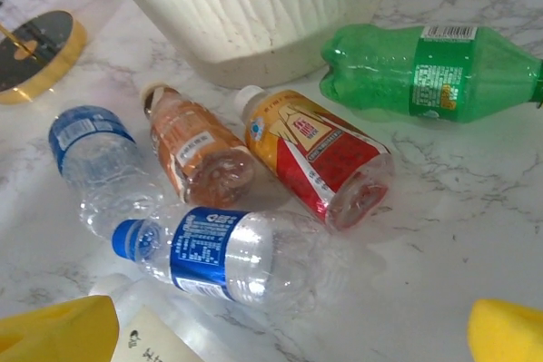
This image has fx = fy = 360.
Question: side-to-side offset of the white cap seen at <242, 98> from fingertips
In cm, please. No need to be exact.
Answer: 4 cm left

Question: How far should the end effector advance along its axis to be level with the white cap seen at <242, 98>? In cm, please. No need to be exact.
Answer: 20 cm

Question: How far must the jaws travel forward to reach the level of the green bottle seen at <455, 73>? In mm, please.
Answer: 150 mm

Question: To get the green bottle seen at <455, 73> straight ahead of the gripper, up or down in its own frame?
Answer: up

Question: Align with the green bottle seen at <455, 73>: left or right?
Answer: right

